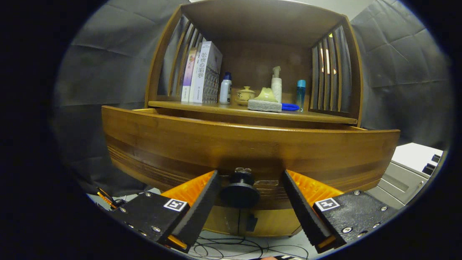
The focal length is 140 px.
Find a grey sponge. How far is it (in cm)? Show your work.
Position in the image: (258, 105)
Endpoints: (248, 104), (281, 107)
Span in pixels = √((281 - 248)² + (107 - 104)²) = 33 px
Actual span ≈ 7.2 cm
Distance from the camera = focal length × actual span / span in pixels = 140 × 7.2 / 33 = 30.5 cm
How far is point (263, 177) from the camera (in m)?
0.145
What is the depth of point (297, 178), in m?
0.123
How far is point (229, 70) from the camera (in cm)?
61.8
